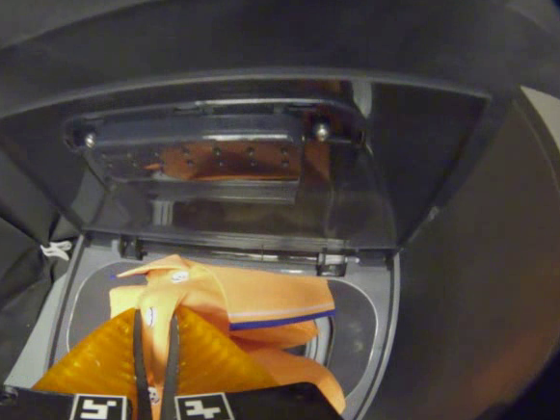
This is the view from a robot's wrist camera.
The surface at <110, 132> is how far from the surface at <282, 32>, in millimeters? 381
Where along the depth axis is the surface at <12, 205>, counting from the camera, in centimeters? 73.2
